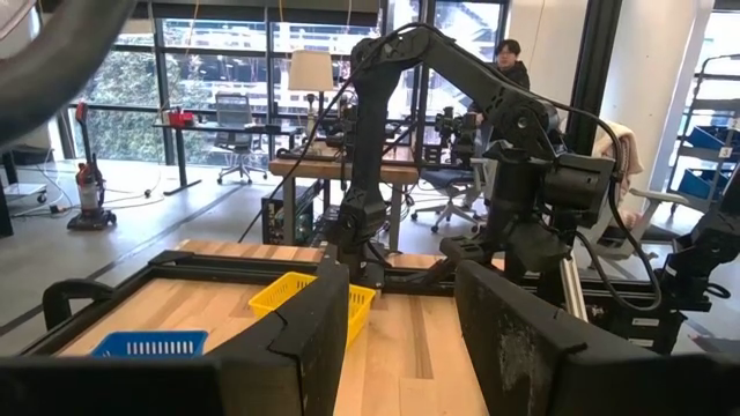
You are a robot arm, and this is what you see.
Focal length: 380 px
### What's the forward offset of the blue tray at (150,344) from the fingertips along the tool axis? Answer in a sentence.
The approach-axis offset between the TCP and the blue tray at (150,344) is 25.6 cm.

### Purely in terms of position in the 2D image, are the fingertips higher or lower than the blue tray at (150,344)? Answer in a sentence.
In the 2D image, the fingertips appear higher than the blue tray at (150,344).

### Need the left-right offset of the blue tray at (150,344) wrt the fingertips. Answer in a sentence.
The horizontal offset in the image from the tool tip to the blue tray at (150,344) is 26.9 cm left.

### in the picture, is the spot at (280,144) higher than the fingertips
Yes.

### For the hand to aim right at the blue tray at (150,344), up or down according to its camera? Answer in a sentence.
In the gripper's camera frame, the direction toward the blue tray at (150,344) is down.

